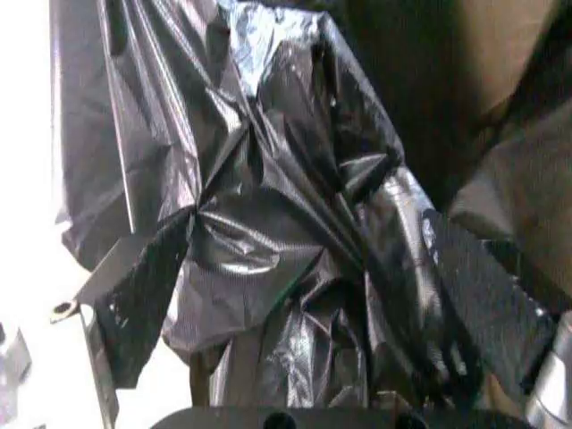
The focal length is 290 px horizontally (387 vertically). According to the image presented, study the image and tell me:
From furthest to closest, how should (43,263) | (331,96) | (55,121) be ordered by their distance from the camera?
(43,263) > (55,121) > (331,96)

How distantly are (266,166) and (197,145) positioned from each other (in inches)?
1.29

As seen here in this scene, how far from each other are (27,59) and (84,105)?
0.04 m

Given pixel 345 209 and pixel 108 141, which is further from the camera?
pixel 108 141

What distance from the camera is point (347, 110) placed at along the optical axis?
0.413ft

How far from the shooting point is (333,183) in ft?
0.41

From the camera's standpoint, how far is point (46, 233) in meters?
0.19

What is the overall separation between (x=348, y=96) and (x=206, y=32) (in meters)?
0.07

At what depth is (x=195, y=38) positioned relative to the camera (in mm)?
131

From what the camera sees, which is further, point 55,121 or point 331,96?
point 55,121

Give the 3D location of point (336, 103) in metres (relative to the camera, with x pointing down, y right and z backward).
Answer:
(-0.036, 0.022, -0.126)

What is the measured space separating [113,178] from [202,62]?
7.7 centimetres

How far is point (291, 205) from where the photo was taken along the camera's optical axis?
0.13 meters

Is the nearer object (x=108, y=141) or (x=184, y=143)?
(x=184, y=143)

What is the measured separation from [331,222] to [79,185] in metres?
0.14

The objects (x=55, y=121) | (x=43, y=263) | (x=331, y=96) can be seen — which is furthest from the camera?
(x=43, y=263)

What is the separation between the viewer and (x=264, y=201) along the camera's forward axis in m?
0.13

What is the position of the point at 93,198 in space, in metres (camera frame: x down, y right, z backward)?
(-0.006, -0.109, -0.163)

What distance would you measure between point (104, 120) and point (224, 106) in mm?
74

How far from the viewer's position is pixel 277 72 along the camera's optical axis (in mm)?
125

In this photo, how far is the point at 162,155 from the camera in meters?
0.14

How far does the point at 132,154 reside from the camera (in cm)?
14.0

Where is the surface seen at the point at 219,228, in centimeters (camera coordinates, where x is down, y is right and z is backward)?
(0.5, -3.0, -13.1)
